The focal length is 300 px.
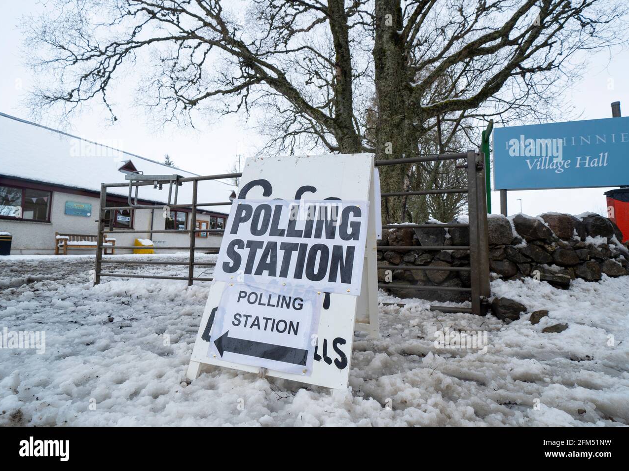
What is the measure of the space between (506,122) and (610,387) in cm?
861

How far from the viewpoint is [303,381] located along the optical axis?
153 cm

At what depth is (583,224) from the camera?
3.62 m

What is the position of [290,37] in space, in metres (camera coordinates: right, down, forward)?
(-0.66, -5.37, 8.17)

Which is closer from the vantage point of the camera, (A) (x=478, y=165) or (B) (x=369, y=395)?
(B) (x=369, y=395)

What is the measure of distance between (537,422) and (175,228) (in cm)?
1886

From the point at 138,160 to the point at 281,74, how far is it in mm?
16470

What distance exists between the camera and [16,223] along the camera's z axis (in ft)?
38.5

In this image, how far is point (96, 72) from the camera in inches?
297

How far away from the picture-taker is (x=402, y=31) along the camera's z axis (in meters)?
6.25

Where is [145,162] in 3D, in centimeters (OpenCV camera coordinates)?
(-1133, -486, 2023)

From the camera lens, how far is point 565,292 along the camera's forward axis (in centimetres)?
315

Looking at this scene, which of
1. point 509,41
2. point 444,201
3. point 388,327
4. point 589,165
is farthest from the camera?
point 444,201

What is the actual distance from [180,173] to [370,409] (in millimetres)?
23383

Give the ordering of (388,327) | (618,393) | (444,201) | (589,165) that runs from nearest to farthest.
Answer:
1. (618,393)
2. (388,327)
3. (589,165)
4. (444,201)

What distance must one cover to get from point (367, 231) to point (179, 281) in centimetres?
354

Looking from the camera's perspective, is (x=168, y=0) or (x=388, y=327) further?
(x=168, y=0)

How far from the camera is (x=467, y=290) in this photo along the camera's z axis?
3.11m

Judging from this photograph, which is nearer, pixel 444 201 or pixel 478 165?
pixel 478 165

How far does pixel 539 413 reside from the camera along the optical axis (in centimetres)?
140

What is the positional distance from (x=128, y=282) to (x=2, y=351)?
236 cm

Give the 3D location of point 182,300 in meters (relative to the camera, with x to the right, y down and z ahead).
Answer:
(-1.58, 0.78, 3.62)

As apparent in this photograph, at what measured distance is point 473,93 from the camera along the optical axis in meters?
8.01
